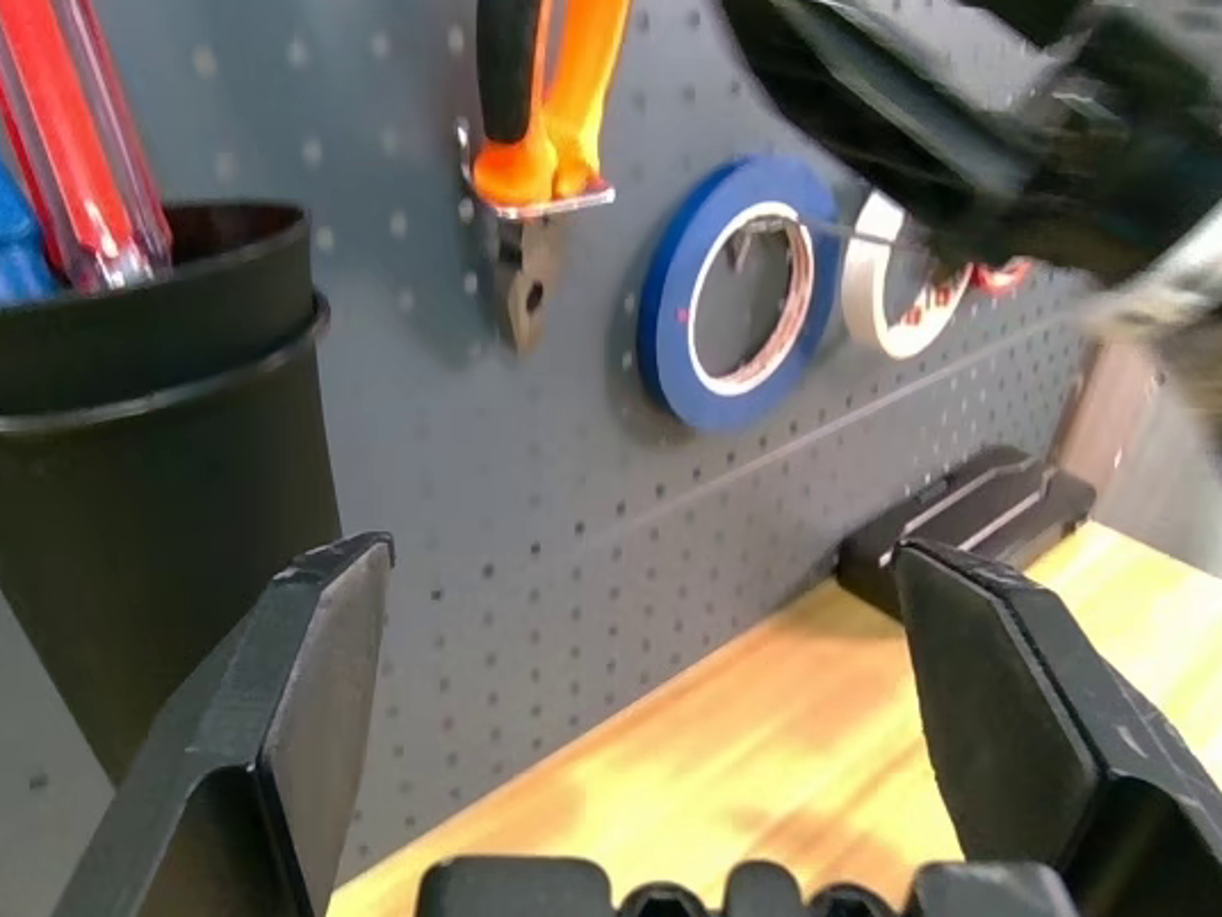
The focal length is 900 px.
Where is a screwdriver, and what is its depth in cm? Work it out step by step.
Pixel: (35, 33)
Opposite edges: (11, 140), (124, 100)
Apparent span = sqrt((124 - 11)**2 + (140 - 100)**2) = 120 px
Real span ~ 2.3 cm
Distance from the camera = focal length * real span / apparent span = 900 * 2.3 / 120 = 17.2 cm
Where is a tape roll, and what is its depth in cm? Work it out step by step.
Pixel: (760, 188)
Opposite edges: (694, 428), (784, 158)
Apparent span = sqrt((784 - 694)**2 + (428 - 158)**2) = 285 px
Real span ~ 11.4 cm
Distance from the camera = focal length * real span / apparent span = 900 * 11.4 / 285 = 36.0 cm
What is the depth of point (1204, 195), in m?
0.187
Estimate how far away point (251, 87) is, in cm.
22.7
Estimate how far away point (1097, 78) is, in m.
0.187
